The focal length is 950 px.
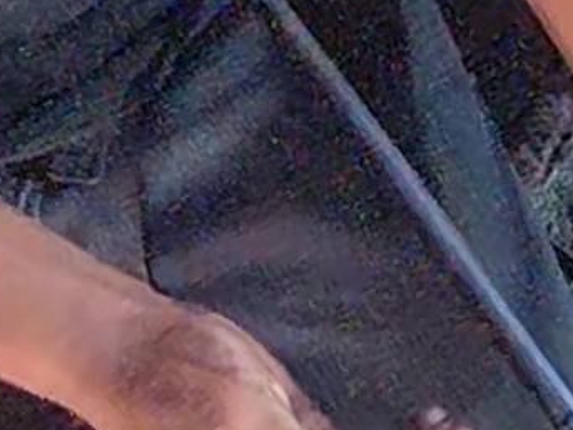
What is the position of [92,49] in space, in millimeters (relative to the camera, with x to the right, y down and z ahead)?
(-78, -67, 392)

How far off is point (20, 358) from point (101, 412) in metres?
0.033

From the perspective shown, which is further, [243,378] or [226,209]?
[226,209]

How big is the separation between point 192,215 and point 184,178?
0.016 m

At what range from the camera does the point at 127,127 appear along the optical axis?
0.404 meters

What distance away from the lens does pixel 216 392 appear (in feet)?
0.889

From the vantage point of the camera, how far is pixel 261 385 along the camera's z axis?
0.888 feet

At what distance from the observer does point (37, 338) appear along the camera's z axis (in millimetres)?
312

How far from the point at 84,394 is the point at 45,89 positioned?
0.141 m

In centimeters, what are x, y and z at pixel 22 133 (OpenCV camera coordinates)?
(-10.7, -3.3, 39.4)

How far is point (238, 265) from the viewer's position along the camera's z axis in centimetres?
41.2

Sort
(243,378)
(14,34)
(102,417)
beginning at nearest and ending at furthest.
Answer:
(243,378) → (102,417) → (14,34)

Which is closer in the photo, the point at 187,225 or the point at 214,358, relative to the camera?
the point at 214,358

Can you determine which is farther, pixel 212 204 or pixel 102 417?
pixel 212 204

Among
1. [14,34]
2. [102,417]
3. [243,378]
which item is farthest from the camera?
[14,34]

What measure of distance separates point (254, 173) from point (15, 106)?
0.330ft

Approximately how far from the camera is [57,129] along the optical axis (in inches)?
15.72

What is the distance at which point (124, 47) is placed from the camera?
15.53 inches

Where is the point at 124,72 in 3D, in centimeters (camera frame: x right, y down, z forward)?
(-6.7, -5.9, 39.8)

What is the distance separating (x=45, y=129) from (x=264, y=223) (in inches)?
3.87

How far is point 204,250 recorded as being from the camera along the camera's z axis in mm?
411

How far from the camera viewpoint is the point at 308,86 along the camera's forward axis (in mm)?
401

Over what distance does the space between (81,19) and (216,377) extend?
17.9 cm
